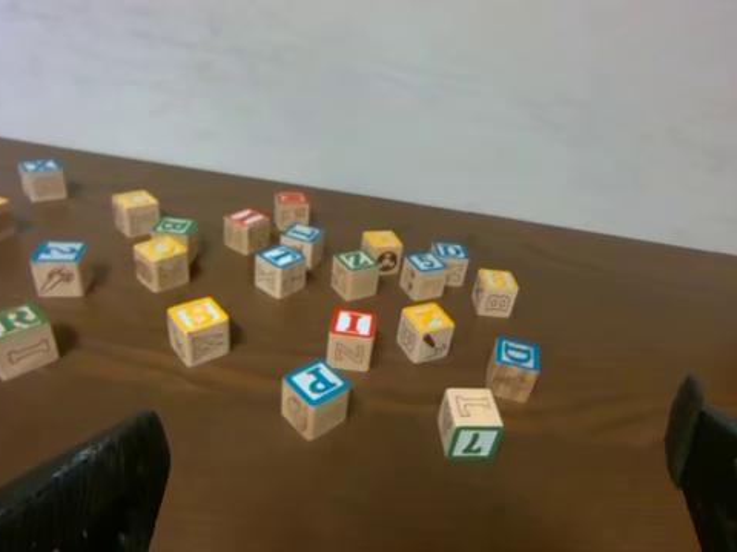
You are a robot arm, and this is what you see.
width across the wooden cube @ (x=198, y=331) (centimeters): 3.8
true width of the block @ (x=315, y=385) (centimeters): 4.1
